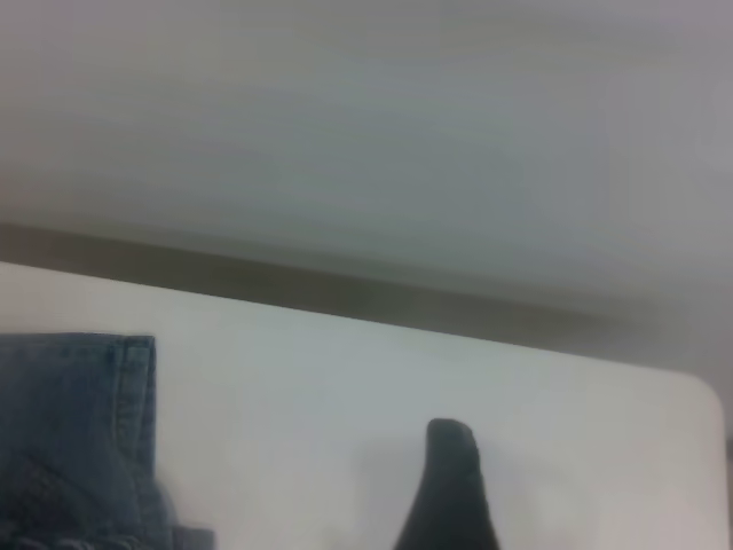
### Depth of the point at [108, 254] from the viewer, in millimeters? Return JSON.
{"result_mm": 630}

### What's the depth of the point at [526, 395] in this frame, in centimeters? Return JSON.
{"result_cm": 53.1}

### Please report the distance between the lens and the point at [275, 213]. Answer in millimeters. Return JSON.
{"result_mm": 530}

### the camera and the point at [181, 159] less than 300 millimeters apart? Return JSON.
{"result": false}

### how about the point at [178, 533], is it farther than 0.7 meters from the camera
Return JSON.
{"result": false}

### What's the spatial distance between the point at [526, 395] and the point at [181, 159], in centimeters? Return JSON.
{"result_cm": 30.5}

